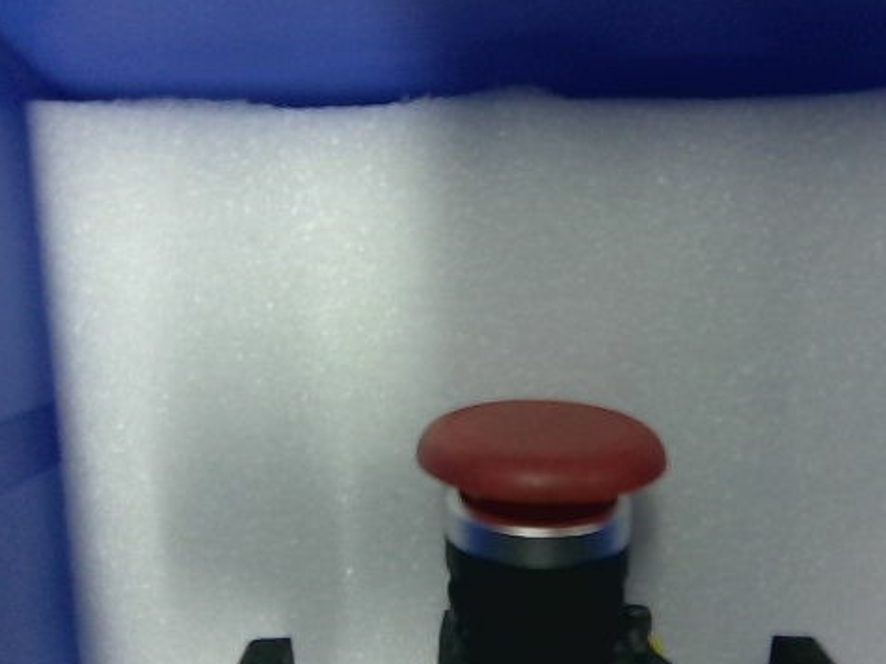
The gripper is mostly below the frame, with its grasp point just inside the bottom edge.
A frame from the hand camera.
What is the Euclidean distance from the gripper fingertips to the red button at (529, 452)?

5.4 centimeters in a straight line.

